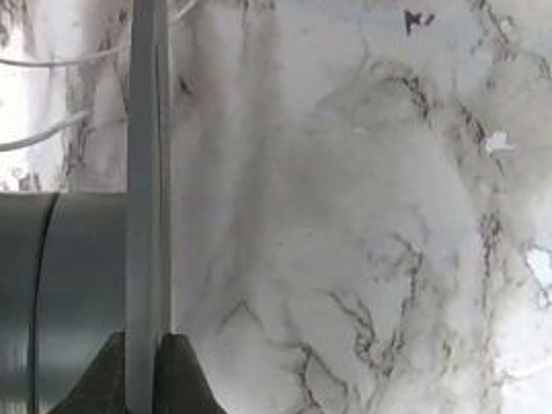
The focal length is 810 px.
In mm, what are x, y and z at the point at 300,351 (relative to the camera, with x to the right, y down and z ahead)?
(9, 54, 301)

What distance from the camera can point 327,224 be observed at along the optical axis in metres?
0.287

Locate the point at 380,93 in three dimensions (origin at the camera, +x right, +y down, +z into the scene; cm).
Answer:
(3.4, -3.7, 27.2)

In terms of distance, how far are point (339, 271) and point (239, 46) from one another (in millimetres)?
87

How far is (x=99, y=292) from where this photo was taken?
0.160 metres

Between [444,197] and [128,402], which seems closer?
[128,402]

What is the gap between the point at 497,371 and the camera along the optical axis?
276 millimetres

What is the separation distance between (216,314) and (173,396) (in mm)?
205

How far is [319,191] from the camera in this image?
0.939ft

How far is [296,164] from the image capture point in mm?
287

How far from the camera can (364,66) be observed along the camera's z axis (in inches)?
10.72

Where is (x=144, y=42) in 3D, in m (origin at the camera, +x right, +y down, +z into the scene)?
(-0.020, -0.025, 0.124)

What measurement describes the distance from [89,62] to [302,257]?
0.366 ft

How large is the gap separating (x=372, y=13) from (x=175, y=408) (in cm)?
19.3

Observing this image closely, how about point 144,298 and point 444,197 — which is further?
point 444,197

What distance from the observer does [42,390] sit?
0.155 metres

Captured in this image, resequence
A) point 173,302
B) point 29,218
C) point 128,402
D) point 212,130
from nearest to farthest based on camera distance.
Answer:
1. point 128,402
2. point 29,218
3. point 212,130
4. point 173,302

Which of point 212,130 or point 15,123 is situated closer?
point 212,130

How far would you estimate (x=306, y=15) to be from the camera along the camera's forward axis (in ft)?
0.905

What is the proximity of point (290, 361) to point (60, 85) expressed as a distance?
0.462ft

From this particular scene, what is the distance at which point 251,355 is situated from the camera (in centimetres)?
30.9

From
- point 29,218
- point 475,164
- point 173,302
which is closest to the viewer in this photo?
point 29,218

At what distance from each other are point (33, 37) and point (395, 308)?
175mm
